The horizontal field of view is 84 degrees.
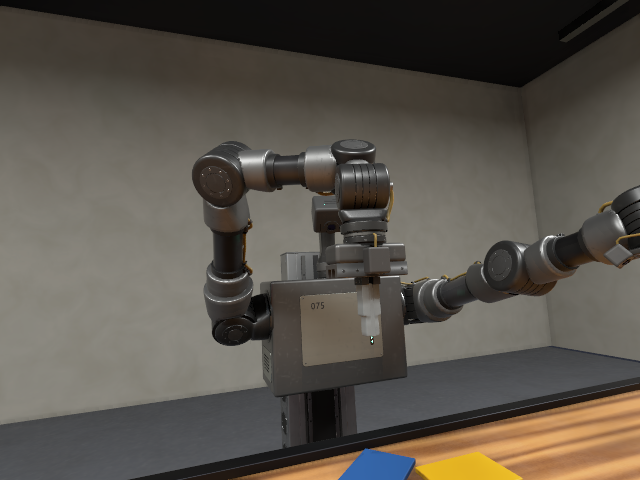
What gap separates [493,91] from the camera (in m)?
5.444

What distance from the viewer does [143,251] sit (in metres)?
3.655

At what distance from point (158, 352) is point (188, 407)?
0.645 m

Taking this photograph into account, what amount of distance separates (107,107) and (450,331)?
4.831 meters

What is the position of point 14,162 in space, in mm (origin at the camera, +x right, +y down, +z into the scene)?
(-2936, -745, 3402)

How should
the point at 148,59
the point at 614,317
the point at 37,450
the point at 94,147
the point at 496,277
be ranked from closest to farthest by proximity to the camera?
the point at 496,277 < the point at 37,450 < the point at 94,147 < the point at 148,59 < the point at 614,317

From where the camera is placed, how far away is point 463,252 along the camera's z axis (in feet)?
16.076

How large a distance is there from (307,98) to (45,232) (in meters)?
3.190

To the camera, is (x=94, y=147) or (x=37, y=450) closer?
(x=37, y=450)

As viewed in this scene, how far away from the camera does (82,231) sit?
3507mm

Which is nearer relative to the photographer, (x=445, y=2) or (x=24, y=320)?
(x=24, y=320)

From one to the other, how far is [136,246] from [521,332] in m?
5.114

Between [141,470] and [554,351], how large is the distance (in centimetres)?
503.0

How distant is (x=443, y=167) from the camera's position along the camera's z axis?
4.973 metres

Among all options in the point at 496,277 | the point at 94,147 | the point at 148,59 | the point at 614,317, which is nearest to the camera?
the point at 496,277

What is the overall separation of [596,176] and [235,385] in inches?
201.48

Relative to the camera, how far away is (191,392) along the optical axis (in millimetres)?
3632

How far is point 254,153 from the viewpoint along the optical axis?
61.4 centimetres

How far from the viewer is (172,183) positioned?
3825 millimetres

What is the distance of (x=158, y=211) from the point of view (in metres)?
3.747

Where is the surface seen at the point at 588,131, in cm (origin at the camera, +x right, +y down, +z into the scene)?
(352.9, -142.6, 465.3)

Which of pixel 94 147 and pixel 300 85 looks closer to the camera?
pixel 94 147

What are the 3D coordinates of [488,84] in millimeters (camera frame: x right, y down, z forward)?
(2585, -2385, 5430)
